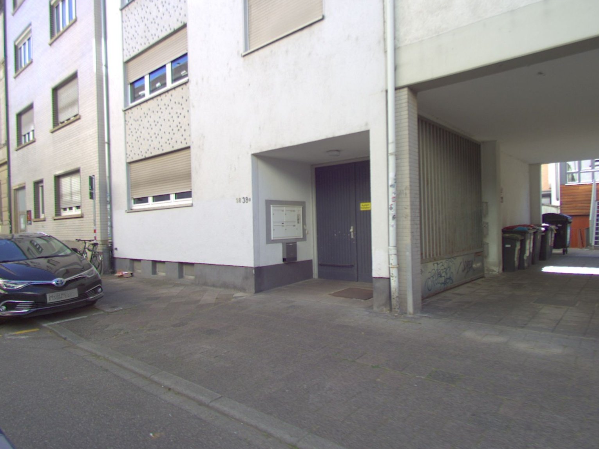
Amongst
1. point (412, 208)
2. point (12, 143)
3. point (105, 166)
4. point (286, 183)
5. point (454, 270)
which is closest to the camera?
point (412, 208)

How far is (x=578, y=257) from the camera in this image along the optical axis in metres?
12.7

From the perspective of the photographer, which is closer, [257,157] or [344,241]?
[257,157]

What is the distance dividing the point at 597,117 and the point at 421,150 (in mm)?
4432

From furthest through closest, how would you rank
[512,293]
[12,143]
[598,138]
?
[12,143] → [598,138] → [512,293]

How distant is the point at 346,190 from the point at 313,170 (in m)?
0.95

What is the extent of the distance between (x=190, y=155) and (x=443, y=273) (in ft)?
19.9

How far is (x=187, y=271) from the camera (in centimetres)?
937

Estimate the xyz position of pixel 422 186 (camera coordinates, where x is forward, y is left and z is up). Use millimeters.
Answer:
(5954, -1851, 557)

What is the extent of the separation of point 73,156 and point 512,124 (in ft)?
41.7

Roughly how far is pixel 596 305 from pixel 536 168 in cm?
937

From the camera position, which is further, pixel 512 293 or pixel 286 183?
pixel 286 183

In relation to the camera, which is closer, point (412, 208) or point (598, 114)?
point (412, 208)

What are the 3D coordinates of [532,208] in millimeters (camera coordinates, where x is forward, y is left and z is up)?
(13970, -8201, 567)

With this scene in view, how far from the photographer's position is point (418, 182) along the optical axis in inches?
227

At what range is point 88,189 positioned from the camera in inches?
474

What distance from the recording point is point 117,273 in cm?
1085

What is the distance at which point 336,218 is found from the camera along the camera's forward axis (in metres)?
8.72

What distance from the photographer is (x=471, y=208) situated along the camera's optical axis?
27.1ft

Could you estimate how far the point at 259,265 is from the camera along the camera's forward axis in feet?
25.6

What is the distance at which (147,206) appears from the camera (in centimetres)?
1053

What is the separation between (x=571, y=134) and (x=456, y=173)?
3671 millimetres

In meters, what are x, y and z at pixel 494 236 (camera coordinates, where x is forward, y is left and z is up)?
(9.50, -4.67, -0.28)
